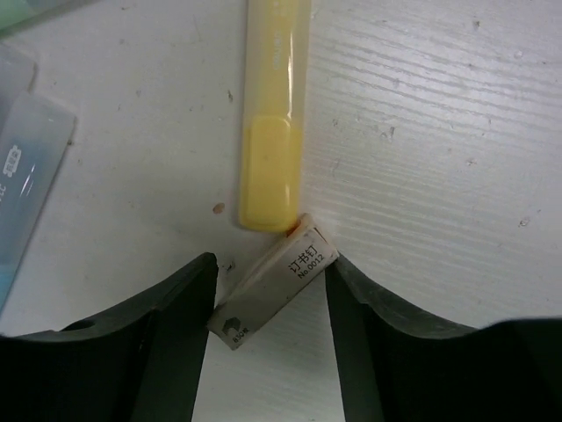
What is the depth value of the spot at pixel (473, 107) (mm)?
It's about 139 mm away.
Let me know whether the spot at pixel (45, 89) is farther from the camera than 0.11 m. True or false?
True
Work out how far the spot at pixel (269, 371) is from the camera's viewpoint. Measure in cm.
It's 16.2 cm away.
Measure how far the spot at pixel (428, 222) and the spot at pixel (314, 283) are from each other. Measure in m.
Around 0.055 m, point to point.
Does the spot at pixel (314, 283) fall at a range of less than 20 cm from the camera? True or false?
True
